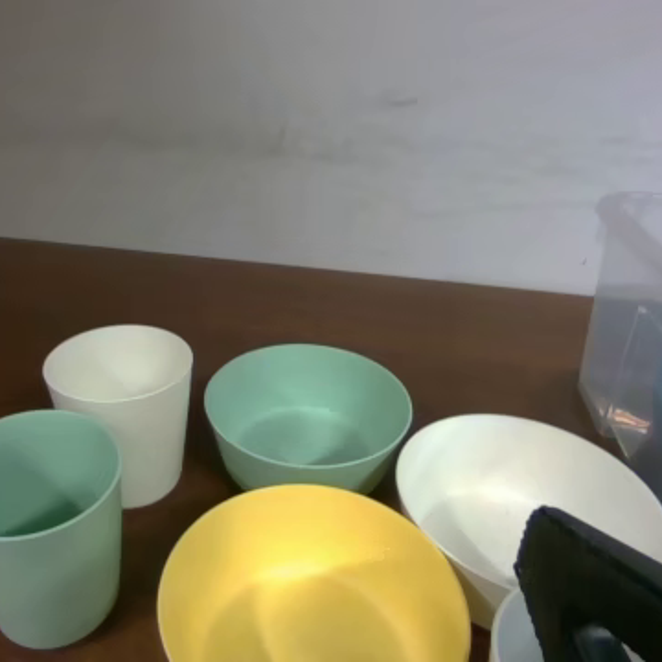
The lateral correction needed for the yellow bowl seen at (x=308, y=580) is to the right.
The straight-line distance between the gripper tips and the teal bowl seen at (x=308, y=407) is 318 millimeters.
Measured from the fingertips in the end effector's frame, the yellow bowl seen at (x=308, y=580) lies 32 millimeters to the right, 161 millimeters down and 135 millimeters forward.
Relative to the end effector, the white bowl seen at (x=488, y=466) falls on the right.
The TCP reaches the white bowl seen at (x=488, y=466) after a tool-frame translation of 141 millimeters to the right, 147 millimeters down and 203 millimeters forward.
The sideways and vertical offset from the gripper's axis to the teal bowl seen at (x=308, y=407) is 44 millimeters to the right and 154 millimeters down.
